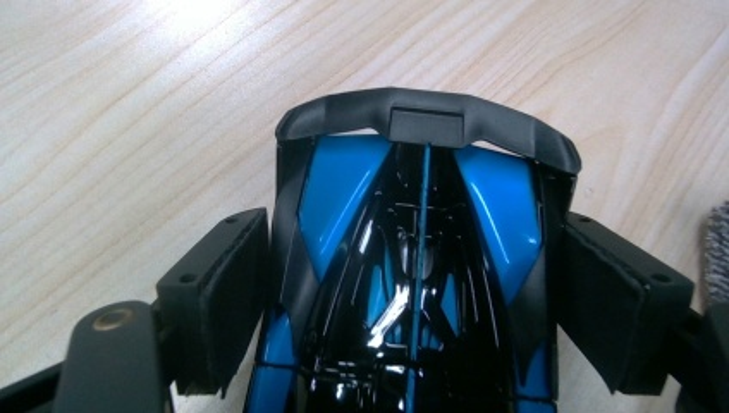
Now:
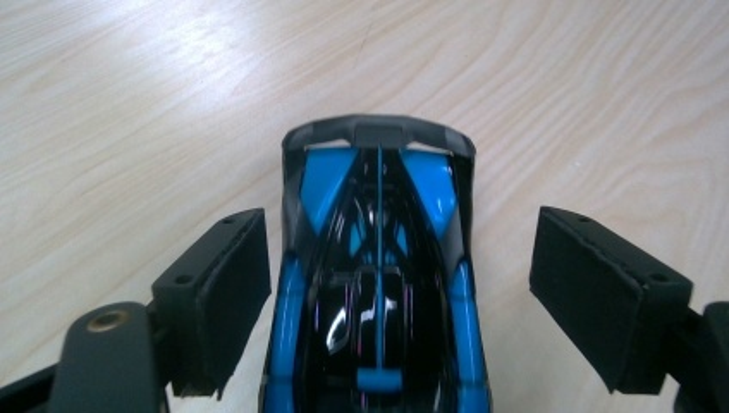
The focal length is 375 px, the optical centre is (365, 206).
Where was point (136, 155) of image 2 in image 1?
out of view
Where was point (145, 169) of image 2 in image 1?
out of view
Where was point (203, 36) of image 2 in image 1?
out of view
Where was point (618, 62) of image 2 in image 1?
out of view
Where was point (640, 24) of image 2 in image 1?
out of view
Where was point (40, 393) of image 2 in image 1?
on the gripper
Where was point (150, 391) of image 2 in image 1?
on the gripper
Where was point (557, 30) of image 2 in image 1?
out of view
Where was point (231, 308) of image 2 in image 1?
on the gripper
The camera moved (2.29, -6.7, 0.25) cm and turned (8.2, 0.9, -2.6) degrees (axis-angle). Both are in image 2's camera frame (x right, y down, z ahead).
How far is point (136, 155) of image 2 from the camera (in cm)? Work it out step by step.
In image 1: out of view, so can't triangulate
Estimated depth ≈ 16.6 cm
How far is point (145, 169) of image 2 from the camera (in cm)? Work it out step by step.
In image 1: out of view, so can't triangulate
Estimated depth ≈ 16.3 cm
